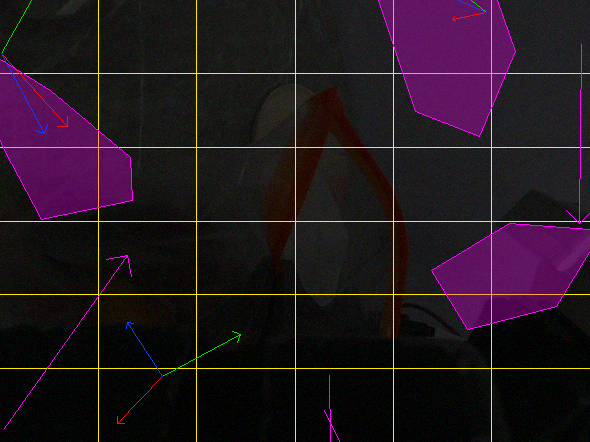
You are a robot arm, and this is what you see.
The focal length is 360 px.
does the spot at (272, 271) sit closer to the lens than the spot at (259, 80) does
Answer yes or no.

yes

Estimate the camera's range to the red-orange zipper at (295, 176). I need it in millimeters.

about 142 mm

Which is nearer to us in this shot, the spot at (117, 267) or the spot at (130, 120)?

the spot at (117, 267)

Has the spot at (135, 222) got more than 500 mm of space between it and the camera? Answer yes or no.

no

